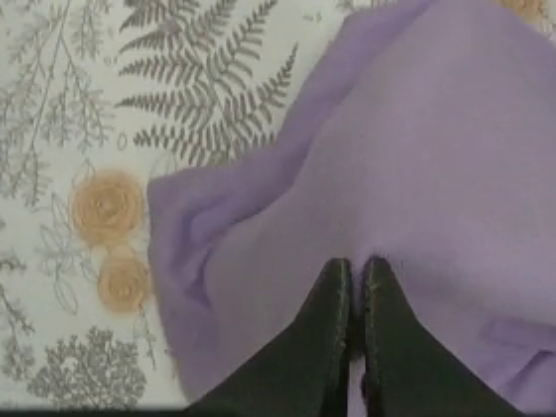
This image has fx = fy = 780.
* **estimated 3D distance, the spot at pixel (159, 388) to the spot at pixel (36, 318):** 7.4 cm
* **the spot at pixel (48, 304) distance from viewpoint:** 41.2 cm
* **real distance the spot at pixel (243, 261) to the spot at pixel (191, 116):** 9.1 cm
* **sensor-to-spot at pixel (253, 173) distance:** 39.1 cm
